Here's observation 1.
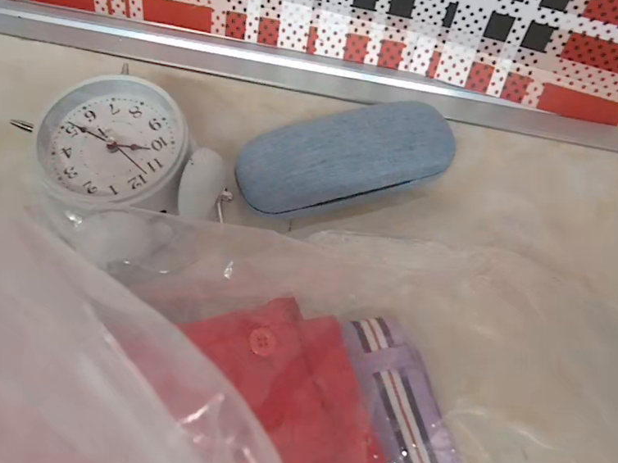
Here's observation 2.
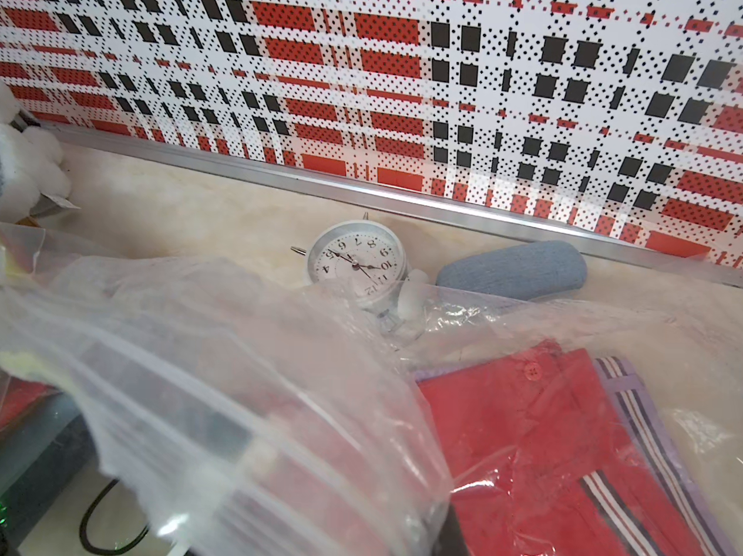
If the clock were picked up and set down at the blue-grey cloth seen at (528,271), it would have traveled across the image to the right.
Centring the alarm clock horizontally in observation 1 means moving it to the right.
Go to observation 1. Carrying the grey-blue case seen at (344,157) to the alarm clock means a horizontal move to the left in the frame.
